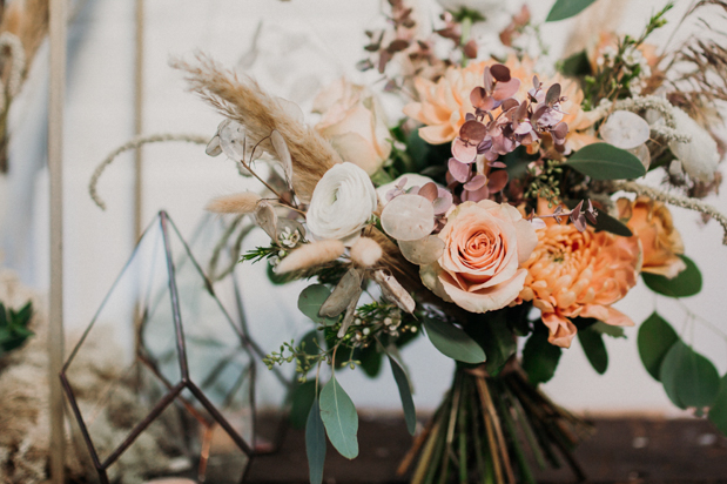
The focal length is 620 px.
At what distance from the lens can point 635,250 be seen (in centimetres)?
56

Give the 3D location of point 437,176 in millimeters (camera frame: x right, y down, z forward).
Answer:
(72, -63, 594)

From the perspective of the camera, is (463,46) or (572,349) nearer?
(463,46)

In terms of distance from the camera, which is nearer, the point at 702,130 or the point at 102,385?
the point at 702,130

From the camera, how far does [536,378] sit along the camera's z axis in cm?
61

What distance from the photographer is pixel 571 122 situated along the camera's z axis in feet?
1.74

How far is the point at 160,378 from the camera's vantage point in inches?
30.2

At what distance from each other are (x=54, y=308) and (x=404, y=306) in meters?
0.44

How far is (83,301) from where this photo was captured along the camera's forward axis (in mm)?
1040

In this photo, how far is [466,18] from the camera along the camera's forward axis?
64 centimetres

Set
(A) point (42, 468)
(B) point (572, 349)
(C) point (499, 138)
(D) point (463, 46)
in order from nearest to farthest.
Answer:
(C) point (499, 138), (D) point (463, 46), (A) point (42, 468), (B) point (572, 349)

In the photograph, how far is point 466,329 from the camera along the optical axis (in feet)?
1.97

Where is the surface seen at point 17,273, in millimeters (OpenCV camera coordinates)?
(-512, 43, 1010)

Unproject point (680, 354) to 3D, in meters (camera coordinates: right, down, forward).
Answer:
(0.34, 0.12, 0.63)

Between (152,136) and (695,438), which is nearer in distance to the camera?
(152,136)

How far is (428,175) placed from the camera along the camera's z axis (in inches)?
23.2

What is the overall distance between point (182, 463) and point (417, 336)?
331mm

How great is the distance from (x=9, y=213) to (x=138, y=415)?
423mm

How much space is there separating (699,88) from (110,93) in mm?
842

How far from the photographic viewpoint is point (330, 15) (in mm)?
953

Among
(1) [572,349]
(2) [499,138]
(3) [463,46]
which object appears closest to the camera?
(2) [499,138]

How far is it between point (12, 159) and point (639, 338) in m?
0.94

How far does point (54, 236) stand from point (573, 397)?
0.76 metres
